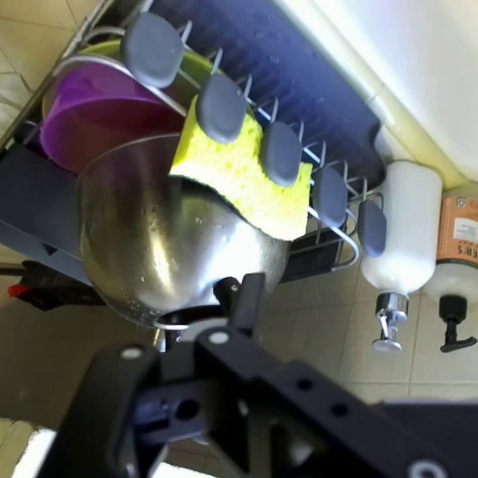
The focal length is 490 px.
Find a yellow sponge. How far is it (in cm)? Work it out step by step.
Position in the image: (247, 176)
Opposite edges: (184, 128), (307, 205)
Span in pixels = √((307 − 184)² + (205 − 128)²) = 145 px
True span ≈ 11.3 cm
Distance = focal length × true span ÷ span in pixels = 490 × 11.3 ÷ 145 = 38.2 cm
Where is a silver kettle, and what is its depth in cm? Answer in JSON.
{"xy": [167, 225], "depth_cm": 37.5}
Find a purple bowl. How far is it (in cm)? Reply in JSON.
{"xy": [100, 112], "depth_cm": 40.0}
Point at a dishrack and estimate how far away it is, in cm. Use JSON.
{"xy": [153, 49], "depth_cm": 35.4}
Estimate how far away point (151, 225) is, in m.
0.376
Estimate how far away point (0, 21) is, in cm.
50.0
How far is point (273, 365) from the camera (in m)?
0.099
